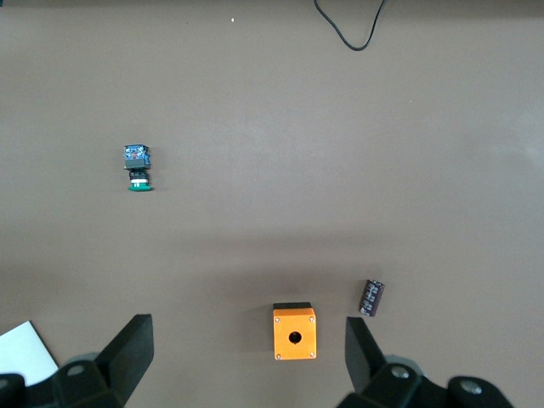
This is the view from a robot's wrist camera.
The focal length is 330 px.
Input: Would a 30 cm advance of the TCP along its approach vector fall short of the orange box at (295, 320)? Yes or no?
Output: yes
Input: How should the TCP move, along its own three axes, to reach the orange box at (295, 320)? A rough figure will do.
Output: right 2 in, down 7 in and forward 15 in
